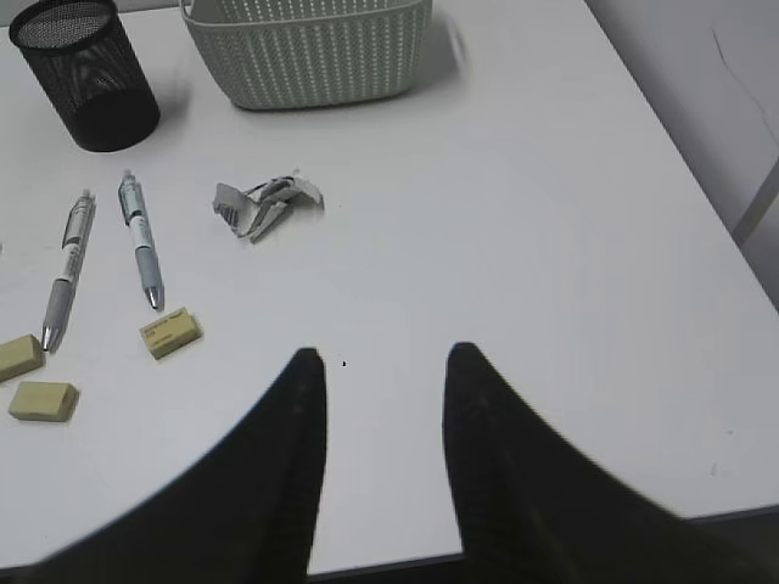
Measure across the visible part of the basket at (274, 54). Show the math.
True span ~ 17.5 cm
Opposite edges: (201, 54), (419, 54)
Span in the image = 419 - 201 = 218 px
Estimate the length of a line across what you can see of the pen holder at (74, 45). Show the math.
True span ~ 7.1 cm
Opposite edges: (45, 90), (133, 53)
Span in the image = sqrt((133 - 45)**2 + (90 - 53)**2) = 95 px
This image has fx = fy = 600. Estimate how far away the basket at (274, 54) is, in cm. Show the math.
Distance from the camera = focal length * true span / span in the image = 600 * 17.5 / 218 = 48.2 cm
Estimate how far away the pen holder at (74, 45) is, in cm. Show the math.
Distance from the camera = focal length * true span / span in the image = 600 * 7.1 / 95 = 44.8 cm
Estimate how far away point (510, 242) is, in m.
0.424
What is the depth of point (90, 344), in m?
0.390
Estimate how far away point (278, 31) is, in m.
0.451
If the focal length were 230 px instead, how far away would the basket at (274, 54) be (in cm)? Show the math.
Distance from the camera = focal length * true span / span in the image = 230 * 17.5 / 218 = 18.5 cm
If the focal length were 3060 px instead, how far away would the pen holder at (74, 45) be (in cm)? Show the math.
Distance from the camera = focal length * true span / span in the image = 3060 * 7.1 / 95 = 228.7 cm
